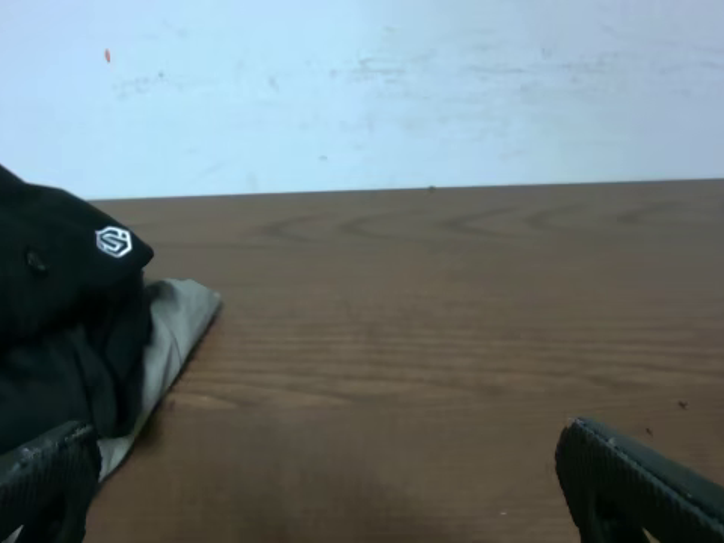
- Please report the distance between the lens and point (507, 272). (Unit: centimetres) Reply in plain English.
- Looking through the camera, point (507, 272) is about 46.5 centimetres away.
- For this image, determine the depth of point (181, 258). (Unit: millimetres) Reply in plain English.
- From the viewpoint of this photo, point (181, 258) is 476 millimetres away.
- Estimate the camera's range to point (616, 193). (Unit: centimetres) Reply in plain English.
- Along the camera's viewing axis, point (616, 193) is 61.6 centimetres out.
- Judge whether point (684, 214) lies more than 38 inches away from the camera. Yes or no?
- no
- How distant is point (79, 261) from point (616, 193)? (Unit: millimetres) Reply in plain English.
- The distance separating point (616, 193) and point (79, 261) is roughly 594 millimetres.
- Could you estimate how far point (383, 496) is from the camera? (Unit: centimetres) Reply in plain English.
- The depth of point (383, 496) is 26.9 centimetres.
